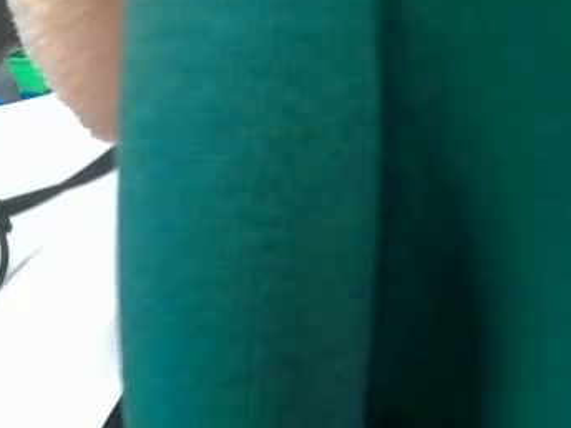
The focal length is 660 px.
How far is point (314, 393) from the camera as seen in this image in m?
0.049

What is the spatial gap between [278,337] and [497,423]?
0.92 inches

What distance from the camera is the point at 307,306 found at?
4.9 cm

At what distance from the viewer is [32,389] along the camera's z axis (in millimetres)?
330

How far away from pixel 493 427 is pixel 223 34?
0.040m

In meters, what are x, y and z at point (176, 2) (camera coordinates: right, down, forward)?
(-0.008, -0.015, 0.048)

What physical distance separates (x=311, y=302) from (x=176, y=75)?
0.019m

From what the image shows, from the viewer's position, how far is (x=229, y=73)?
47 mm

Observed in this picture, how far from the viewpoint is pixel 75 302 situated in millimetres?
382

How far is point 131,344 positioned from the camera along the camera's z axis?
0.051 metres

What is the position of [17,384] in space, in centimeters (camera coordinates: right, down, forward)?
(-14.4, 9.2, 33.3)

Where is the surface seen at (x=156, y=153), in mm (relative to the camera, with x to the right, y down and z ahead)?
(-10, -5, 49)

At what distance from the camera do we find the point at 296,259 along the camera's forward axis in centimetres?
4.8

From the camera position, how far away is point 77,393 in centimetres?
32.6

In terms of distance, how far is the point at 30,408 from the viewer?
0.320 m
